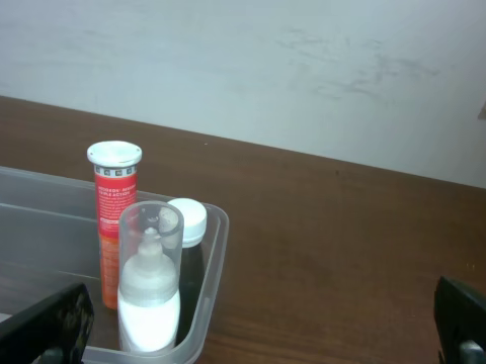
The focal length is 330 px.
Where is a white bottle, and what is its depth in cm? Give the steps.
Location: (148, 289)
Endpoints: (118, 290), (177, 290)
Size in pixels = 177 - 118 = 59 px
Actual size ≈ 2.9 cm
Distance = focal length * actual size / size in pixels = 330 * 2.9 / 59 = 16.2 cm
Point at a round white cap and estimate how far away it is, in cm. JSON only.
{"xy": [114, 153], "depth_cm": 21.7}
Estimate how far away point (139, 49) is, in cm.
57.1
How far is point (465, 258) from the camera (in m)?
0.418
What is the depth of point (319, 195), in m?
0.497
